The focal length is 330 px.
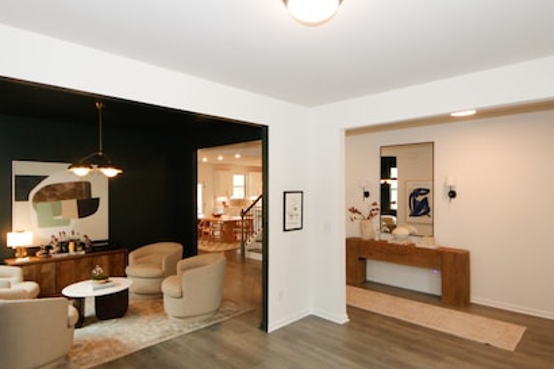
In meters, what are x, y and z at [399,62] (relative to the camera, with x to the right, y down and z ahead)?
(1.06, -1.03, 2.90)

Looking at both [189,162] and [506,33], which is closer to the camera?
[506,33]

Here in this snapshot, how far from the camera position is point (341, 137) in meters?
4.42

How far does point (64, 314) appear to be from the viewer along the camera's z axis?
3053 millimetres

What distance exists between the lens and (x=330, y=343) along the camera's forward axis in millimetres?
3594

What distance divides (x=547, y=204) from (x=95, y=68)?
17.7 ft

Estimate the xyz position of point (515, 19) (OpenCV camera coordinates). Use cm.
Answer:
(152, -104, 215)

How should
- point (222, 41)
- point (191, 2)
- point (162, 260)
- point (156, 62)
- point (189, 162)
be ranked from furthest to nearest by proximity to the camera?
point (189, 162)
point (162, 260)
point (156, 62)
point (222, 41)
point (191, 2)

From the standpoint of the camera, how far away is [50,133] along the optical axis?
5.74 meters

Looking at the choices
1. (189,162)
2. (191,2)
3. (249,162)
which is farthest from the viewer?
(249,162)

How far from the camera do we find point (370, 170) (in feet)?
20.1

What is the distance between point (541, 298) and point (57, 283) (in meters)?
6.98

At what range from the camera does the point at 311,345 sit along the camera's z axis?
3.57 meters

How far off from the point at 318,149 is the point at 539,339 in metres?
3.46

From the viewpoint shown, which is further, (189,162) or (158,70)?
(189,162)

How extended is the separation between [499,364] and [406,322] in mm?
1184

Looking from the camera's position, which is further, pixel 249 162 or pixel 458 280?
pixel 249 162

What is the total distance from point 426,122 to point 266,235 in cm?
324

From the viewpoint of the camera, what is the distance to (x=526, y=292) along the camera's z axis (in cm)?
439

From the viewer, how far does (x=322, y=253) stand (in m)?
4.51

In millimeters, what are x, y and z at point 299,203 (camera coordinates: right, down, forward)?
(311, 274, 4475)

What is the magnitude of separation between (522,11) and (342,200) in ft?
9.02

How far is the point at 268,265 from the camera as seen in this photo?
13.3ft
